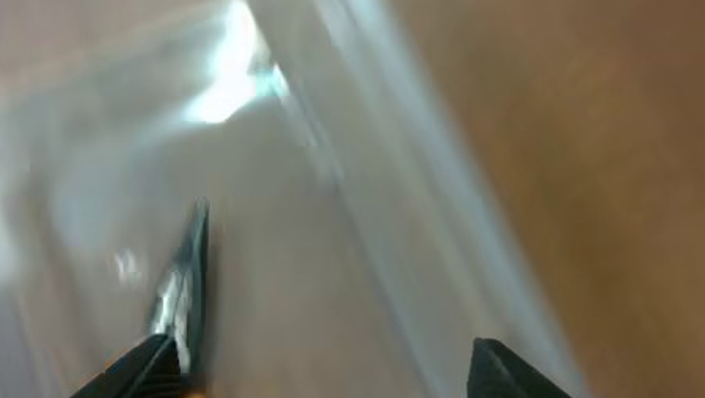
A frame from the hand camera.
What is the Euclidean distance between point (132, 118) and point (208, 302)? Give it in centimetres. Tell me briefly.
I get 7.8 centimetres.
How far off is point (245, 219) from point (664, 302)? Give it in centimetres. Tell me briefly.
They're about 15.7 centimetres apart.
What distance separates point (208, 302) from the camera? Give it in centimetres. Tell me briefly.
18.4 centimetres, roughly.
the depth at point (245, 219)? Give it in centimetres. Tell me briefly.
It's 19.0 centimetres away.
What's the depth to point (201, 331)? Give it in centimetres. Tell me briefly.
18.2 centimetres or so.
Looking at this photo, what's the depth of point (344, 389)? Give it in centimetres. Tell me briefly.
It's roughly 18.1 centimetres from the lens.
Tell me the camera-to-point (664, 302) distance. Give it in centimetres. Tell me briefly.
Looks like 19.2 centimetres.
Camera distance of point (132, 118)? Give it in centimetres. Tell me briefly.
Looks like 19.4 centimetres.
